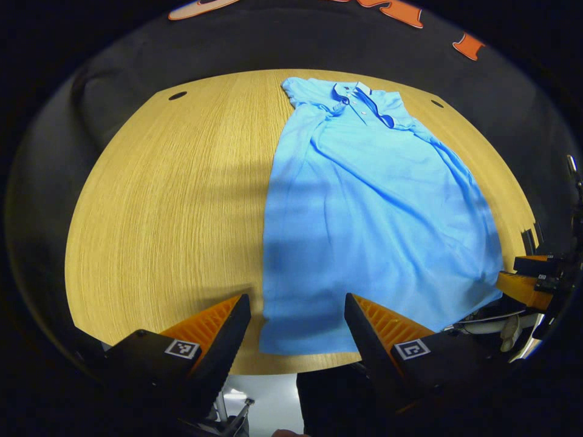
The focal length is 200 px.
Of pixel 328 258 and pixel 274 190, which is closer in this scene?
pixel 328 258

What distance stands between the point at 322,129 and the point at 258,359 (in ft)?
1.10

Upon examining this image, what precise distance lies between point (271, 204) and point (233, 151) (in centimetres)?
11.6

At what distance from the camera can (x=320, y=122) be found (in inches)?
10.40

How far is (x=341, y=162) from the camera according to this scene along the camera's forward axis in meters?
0.23

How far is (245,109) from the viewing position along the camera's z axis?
1.006 ft

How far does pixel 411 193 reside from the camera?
0.702 feet

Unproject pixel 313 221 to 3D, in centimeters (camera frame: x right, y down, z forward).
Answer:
(2.3, 0.4, 19.6)

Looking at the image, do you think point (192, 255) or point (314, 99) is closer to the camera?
point (192, 255)

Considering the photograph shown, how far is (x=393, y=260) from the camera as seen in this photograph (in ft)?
0.57

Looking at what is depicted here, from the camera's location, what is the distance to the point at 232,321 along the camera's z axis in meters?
0.10

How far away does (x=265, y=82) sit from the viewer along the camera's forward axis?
38.9cm

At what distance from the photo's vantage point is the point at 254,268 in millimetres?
176

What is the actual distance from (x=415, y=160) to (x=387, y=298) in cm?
23.8

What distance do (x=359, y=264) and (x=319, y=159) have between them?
15.1 centimetres

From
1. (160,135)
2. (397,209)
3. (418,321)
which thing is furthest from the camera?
(160,135)

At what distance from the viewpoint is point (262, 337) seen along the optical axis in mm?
144

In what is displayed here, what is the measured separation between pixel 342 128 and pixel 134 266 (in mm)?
366

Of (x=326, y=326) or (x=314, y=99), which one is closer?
(x=326, y=326)

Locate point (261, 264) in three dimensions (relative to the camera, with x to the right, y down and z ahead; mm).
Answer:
(-29, 49, 178)

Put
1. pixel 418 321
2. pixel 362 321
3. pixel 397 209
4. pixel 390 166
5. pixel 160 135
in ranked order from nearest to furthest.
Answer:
pixel 362 321
pixel 418 321
pixel 397 209
pixel 390 166
pixel 160 135

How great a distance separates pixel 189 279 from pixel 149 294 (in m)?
0.06

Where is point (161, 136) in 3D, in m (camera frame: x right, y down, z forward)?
(-0.244, -0.176, 0.273)
